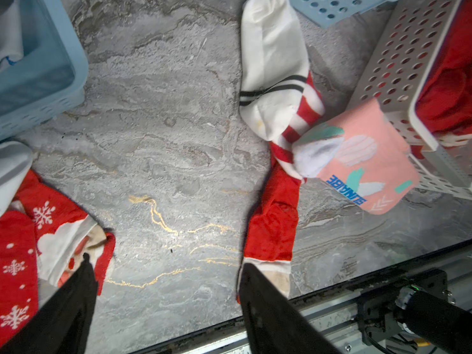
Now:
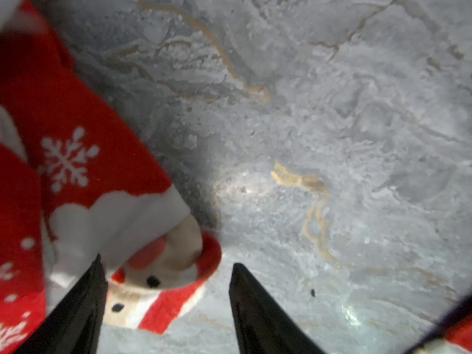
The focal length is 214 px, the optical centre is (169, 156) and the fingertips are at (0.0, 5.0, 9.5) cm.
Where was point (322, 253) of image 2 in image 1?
[166, 229]
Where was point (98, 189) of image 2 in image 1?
[56, 224]
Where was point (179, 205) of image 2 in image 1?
[91, 222]
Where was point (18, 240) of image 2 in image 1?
[26, 250]
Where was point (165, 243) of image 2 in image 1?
[87, 239]
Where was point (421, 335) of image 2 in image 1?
[238, 260]
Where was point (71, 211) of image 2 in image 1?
[47, 237]
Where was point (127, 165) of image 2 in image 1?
[67, 211]
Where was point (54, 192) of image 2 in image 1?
[39, 229]
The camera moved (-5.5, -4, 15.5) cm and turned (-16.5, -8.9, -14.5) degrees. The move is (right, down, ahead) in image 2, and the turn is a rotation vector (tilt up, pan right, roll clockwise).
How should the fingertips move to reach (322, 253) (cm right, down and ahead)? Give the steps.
Match in image 1: (166, 229)
Lens distortion: small
Without the rotation = (166, 229) rotated by (16.5, 8.9, 14.5) degrees = (189, 167)
Disparity in x = 189 - 322 = -133 px
Pixels from centre = 189 - 169 = 20 px
Depth = (focal length * move right - pixels from centre * move ahead) / disparity = (214 * (-5.5) - 20 * 15.5) / (-133) = (-1177 - 310) / (-133) = -1487 / (-133) = 11.2 cm
Right of the camera ~ 8.1 cm
Down from the camera ~ 4.8 cm
From the fingertips = (right, down, depth) - fingertips = (8.1, 4.8, 11.2) - (0.0, 5.0, 9.5) = (8.1, -0.2, 1.7) cm
Would the fingertips close on that exact spot? no
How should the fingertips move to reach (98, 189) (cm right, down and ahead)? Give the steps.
Match in image 1: (56, 224)
Lens distortion: small, but non-square pixels can throw off triangulation
Depth by eye ~ 8.6 cm
Right of the camera = (x - centre x) * depth / focal length = (98 - 169) * 8.6 / 214 = -2.9 cm
Down from the camera = (y - centre y) * depth / focal length = (189 - 156) * 8.6 / 214 = 1.3 cm
From the fingertips = (right, down, depth) - fingertips = (-2.9, 1.3, 8.6) - (0.0, 5.0, 9.5) = (-2.9, -3.7, -0.9) cm
Would the fingertips close on that exact spot? no
